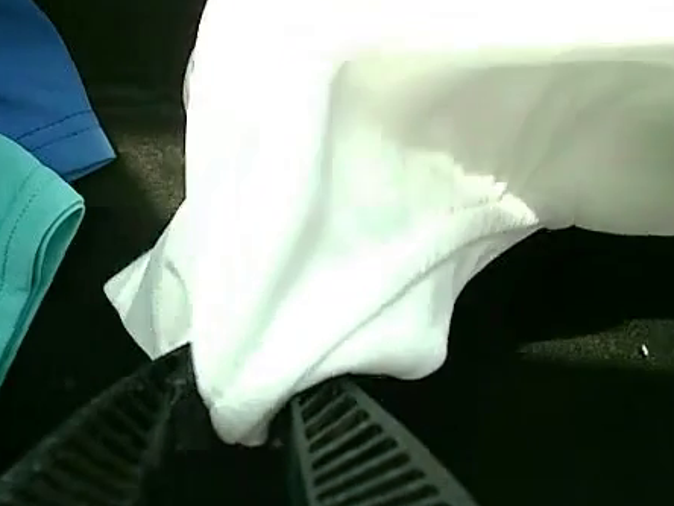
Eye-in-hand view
depth from camera for the spot at pixel (12, 325)
I need it in inches.
9.8 inches
depth from camera for the spot at pixel (633, 414)
I need it in inches.
11.0 inches
depth from camera for the spot at pixel (475, 424)
I need it in inches.
11.0 inches
depth from camera for the spot at pixel (99, 96)
I need it in inches.
10.0 inches
depth from camera for the spot at pixel (450, 441)
I need it in inches.
11.0 inches
depth from camera for the spot at pixel (49, 245)
I need it in inches.
9.5 inches
So how far away from us is the spot at pixel (0, 129) in this picture? I need it in inches.
9.4 inches
